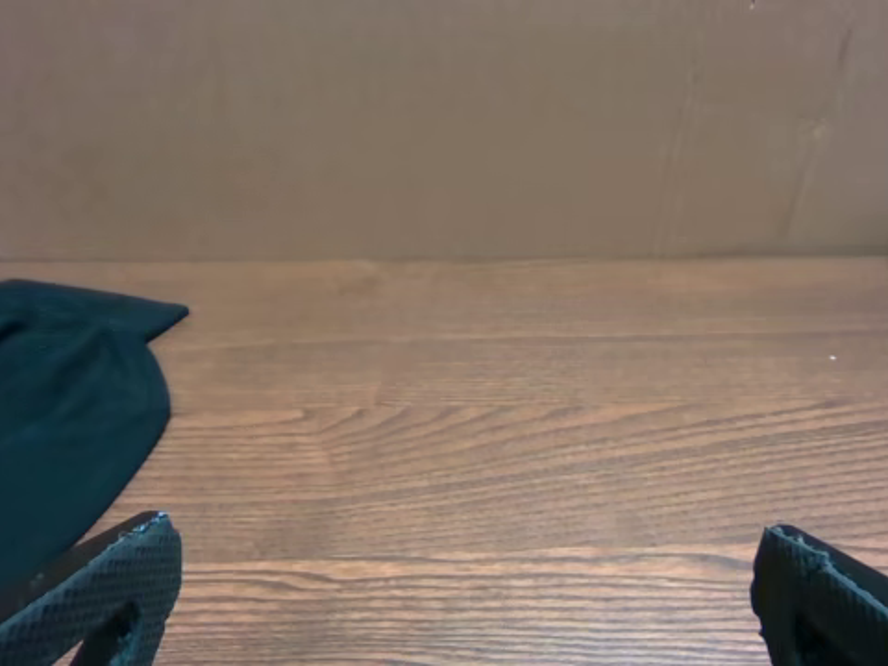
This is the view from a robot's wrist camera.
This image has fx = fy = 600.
Prompt: What's the remaining forward stroke to the black fabric located at (23, 398), in centimeters?
Response: 24.6

Prompt: Which side would I find the black fabric located at (23, 398) on relative to my fingers, left or right?
Response: left

